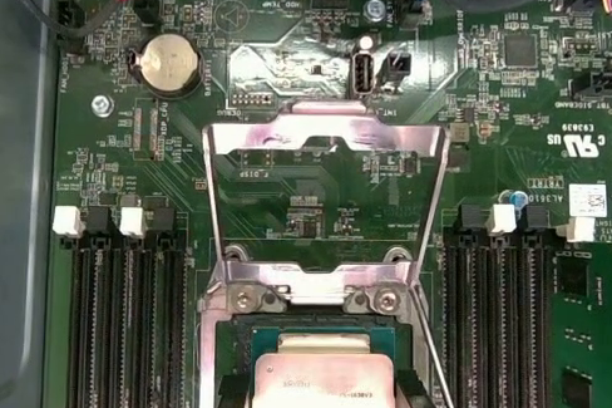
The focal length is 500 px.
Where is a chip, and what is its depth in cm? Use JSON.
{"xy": [519, 45], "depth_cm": 17.5}
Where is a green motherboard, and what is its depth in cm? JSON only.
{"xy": [556, 102], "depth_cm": 17.4}
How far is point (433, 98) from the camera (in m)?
0.174
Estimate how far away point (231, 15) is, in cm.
17.5
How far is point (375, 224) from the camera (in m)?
0.170
